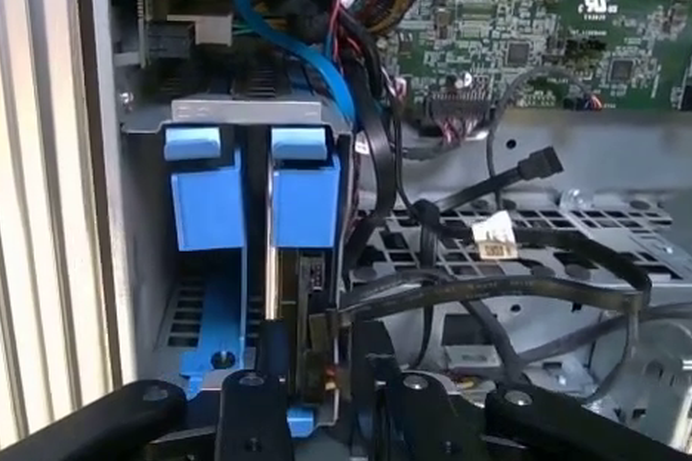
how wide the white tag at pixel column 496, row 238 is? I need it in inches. I'd say 0.5 in.
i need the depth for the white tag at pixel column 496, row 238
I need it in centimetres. About 20.0 cm.
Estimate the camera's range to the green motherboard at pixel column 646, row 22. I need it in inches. 11.9 in.
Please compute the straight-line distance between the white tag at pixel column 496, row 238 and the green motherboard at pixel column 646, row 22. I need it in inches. It comes to 7.3 in.
